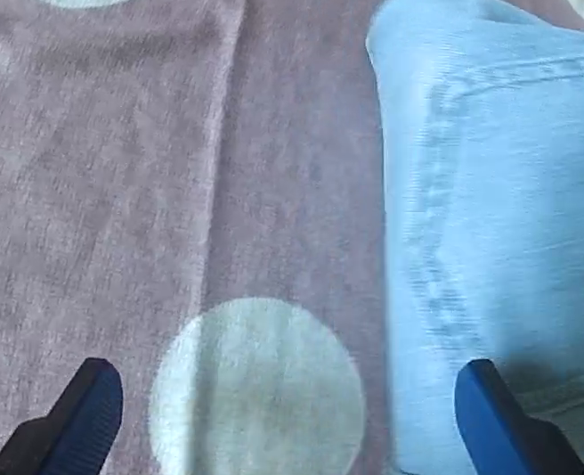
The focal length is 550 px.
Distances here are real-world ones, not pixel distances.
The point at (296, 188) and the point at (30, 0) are 12.0 centimeters apart.
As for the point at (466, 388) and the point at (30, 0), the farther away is the point at (30, 0).
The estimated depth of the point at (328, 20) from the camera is 22.1 centimeters.
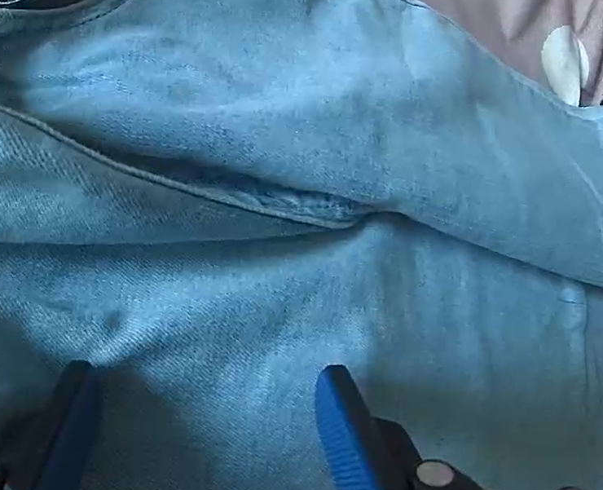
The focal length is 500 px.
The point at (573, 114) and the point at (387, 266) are 26.0 centimeters apart.
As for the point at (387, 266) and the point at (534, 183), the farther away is the point at (534, 183).
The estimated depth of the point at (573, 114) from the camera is 32.9 centimeters.
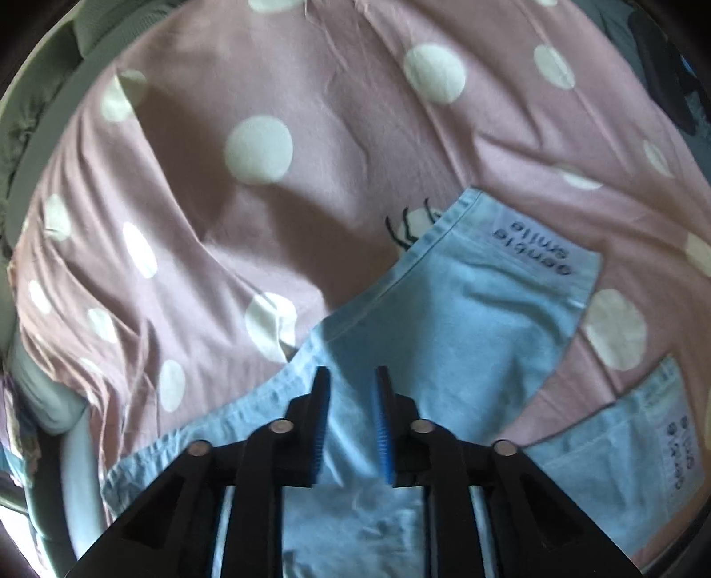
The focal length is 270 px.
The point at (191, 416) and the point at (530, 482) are 32.7 centimeters apart.
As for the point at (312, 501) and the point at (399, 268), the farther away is the point at (399, 268).
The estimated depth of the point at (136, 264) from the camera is 24.7 centimeters.
